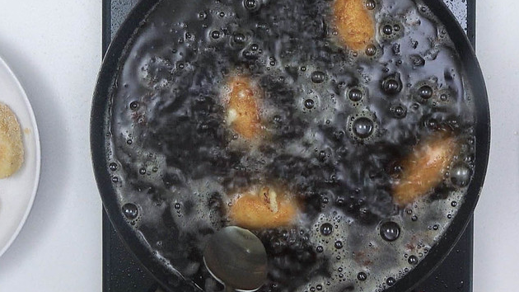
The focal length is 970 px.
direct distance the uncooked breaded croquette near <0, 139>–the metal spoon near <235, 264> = 0.224 m.
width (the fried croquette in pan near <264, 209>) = 0.029 m.
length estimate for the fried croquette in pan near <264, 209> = 0.051 m.
